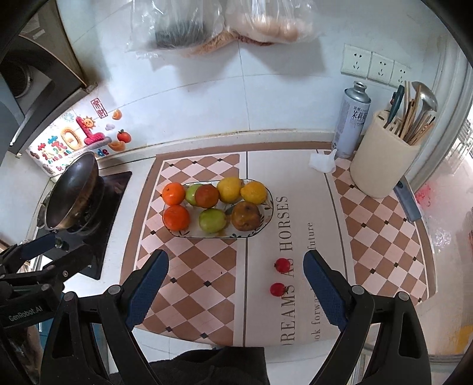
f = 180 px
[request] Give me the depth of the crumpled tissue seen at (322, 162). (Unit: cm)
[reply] 48.6 cm, roughly.
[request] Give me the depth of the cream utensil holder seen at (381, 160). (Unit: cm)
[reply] 32.1 cm, roughly.
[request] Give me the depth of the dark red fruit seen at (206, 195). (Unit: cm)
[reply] 38.7 cm, roughly.
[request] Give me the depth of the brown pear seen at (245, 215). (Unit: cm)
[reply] 36.7 cm, roughly.
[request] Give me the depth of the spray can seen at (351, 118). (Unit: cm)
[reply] 37.5 cm, roughly.
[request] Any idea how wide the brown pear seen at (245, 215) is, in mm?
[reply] I'd say 62 mm.
